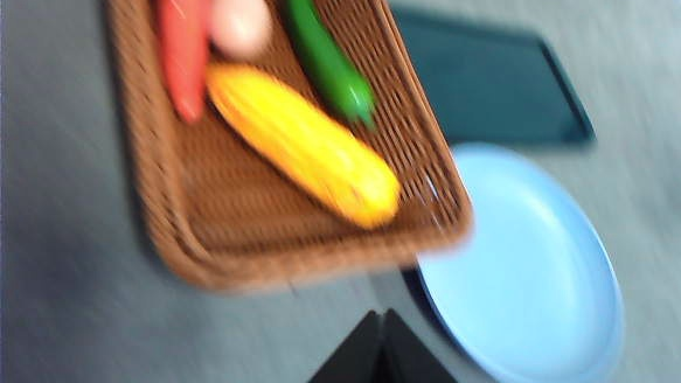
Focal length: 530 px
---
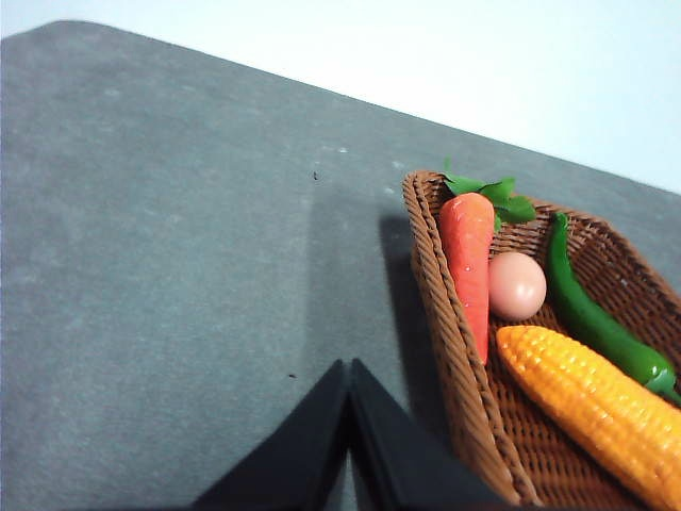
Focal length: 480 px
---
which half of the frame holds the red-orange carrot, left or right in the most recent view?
Right.
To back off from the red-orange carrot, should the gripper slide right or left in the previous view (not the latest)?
Right.
